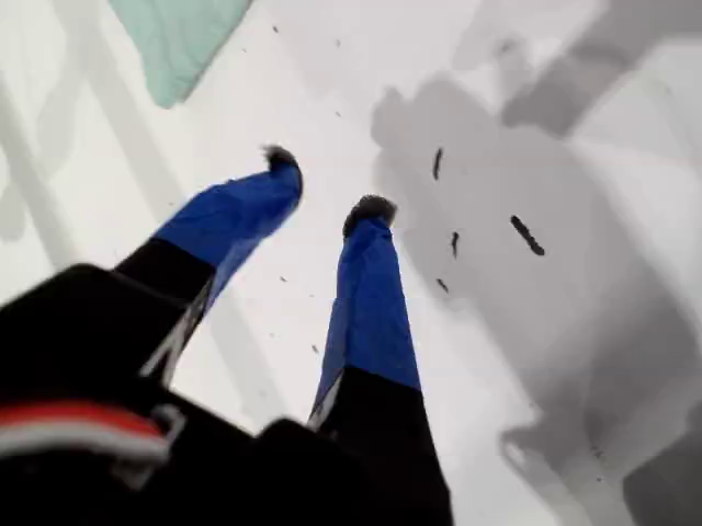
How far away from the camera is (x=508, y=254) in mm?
217

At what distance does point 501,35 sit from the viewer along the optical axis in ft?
0.646
